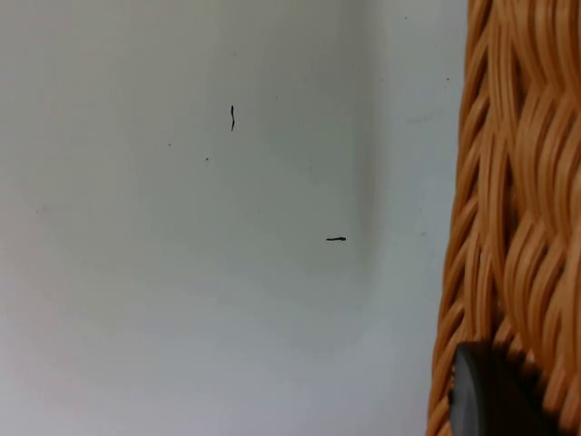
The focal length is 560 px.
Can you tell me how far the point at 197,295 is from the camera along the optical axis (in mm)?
322

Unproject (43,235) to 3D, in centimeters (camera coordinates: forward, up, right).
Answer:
(28.3, -0.4, -12.6)

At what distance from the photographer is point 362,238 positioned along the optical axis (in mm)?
361

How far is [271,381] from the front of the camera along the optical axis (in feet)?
1.16

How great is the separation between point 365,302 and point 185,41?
0.20 meters

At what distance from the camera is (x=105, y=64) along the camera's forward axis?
28.0cm

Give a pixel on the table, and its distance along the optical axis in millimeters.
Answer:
(181,272), 315 millimeters

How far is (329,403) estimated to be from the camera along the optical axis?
37.4cm

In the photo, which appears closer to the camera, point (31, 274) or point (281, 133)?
point (31, 274)

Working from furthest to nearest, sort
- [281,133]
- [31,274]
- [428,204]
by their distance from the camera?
[428,204] → [281,133] → [31,274]

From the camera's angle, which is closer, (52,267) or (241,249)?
(52,267)

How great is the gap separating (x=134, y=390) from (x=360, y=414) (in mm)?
157

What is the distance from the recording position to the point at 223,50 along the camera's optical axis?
30.2cm

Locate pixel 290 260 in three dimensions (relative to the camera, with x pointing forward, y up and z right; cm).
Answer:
(34.2, -2.0, -0.2)

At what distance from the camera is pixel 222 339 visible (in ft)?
1.09

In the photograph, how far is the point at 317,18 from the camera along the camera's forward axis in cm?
32.1

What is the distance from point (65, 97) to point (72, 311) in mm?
109

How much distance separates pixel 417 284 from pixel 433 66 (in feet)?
0.48
